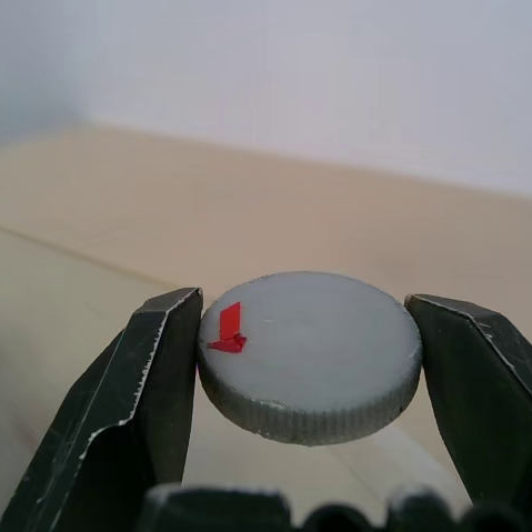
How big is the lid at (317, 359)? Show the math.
True size ~ 4.3 cm
Edge pixels: (199, 359), (421, 359)
Apparent size = 421 - 199 = 222 px
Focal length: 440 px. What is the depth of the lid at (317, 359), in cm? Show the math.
Depth = focal length * true size / apparent size = 440 * 4.3 / 222 = 8.5 cm
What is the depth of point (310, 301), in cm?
10.1
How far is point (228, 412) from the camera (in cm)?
8.1
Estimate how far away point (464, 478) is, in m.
0.076
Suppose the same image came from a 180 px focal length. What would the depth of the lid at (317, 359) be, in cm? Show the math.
Depth = focal length * true size / apparent size = 180 * 4.3 / 222 = 3.5 cm
